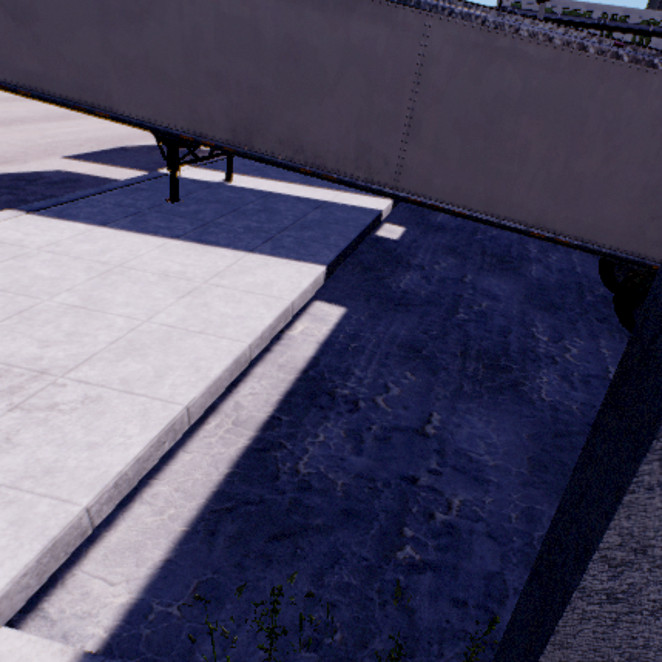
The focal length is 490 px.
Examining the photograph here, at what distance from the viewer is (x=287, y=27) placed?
826 centimetres

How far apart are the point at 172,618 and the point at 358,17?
8.09 metres

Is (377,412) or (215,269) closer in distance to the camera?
(377,412)

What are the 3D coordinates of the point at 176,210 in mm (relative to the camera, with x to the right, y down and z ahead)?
(-2746, -2149, 9914)

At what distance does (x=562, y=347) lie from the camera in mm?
7601

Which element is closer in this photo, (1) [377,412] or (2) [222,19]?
(1) [377,412]

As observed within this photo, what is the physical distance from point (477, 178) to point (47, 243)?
259 inches

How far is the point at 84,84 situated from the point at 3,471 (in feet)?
26.7

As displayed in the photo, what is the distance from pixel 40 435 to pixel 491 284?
794cm

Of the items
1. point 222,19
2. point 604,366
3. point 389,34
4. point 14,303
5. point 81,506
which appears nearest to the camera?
point 81,506

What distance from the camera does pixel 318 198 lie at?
11.7m

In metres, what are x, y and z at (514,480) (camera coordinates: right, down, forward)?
(1.93, 1.56, 4.80)

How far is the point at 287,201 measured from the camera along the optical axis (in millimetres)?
11219

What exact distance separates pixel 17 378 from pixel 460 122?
6832 millimetres

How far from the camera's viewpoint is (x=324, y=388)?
591cm

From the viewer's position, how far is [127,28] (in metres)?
9.11

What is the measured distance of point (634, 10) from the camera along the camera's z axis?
177 ft

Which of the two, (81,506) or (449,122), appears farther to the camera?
(449,122)

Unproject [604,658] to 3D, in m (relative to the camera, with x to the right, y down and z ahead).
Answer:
(0.53, 0.64, 0.83)

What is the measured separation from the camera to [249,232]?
29.9 ft

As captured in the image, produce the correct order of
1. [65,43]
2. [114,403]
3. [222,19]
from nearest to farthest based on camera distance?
[114,403] < [222,19] < [65,43]

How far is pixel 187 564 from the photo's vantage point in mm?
3718

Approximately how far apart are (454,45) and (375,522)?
6.90 m
